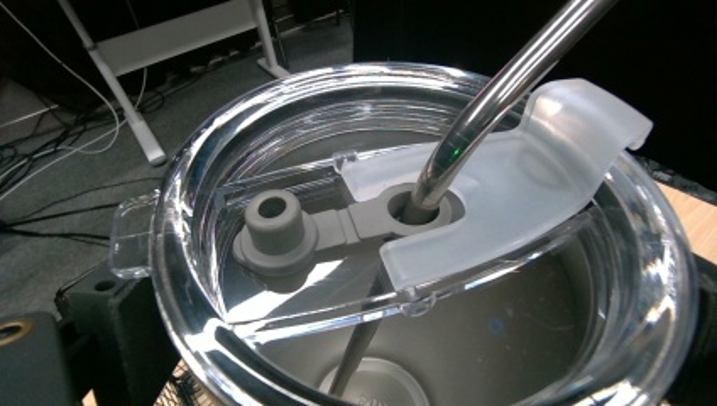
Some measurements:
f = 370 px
What is the depth value of the point at (17,120)? Round it. Don't use digits.

One hundred seventy centimetres.

Which of these is closer to the viewer: the point at (76,124) or the point at (41,34)?

The point at (41,34).

What's the range from the camera to the metal straw located at (499,93)? Round it. Don't use digits.

Seven centimetres.

